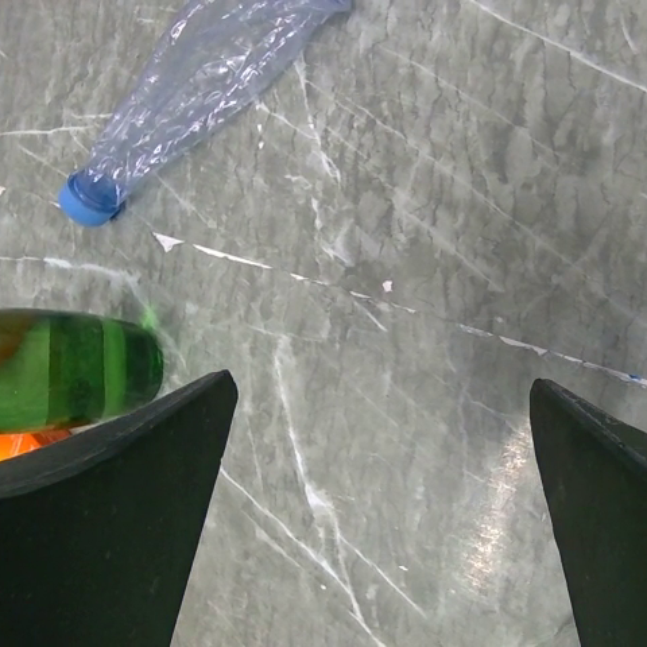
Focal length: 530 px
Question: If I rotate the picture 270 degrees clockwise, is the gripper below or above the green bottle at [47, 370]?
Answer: above

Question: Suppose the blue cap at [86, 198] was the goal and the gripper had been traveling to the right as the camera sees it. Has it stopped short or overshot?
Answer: overshot

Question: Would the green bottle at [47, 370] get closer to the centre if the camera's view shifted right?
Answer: no

